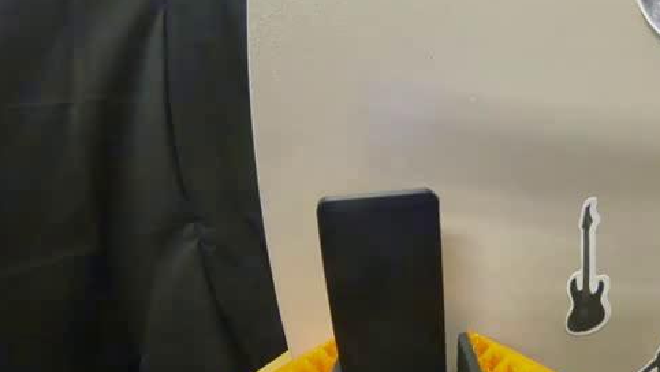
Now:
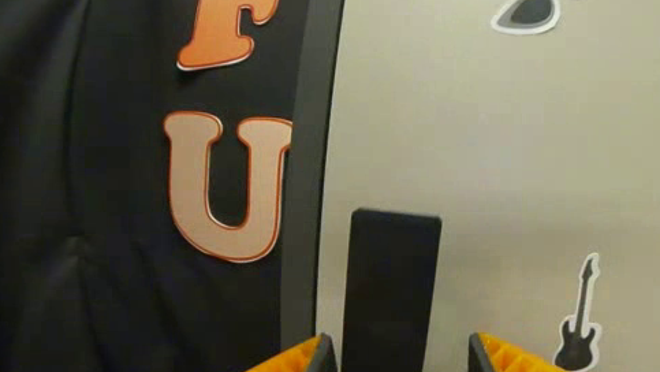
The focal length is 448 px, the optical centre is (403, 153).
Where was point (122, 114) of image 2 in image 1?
[216, 112]
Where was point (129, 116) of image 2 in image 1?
[223, 113]
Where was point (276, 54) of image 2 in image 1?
hidden
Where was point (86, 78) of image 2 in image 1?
[178, 85]
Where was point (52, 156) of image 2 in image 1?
[160, 159]
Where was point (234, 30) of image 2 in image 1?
hidden
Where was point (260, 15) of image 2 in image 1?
hidden
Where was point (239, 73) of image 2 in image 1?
hidden
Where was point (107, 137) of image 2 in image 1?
[208, 134]
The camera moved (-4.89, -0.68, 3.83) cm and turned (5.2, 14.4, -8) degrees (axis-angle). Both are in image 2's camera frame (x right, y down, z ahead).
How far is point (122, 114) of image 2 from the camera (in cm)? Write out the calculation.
In image 1: (216, 112)
Lens distortion: too large to triangulate
Estimated depth ≈ 74.6 cm
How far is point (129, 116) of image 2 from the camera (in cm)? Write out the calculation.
In image 1: (223, 113)
Lens distortion: too large to triangulate
Estimated depth ≈ 74.4 cm
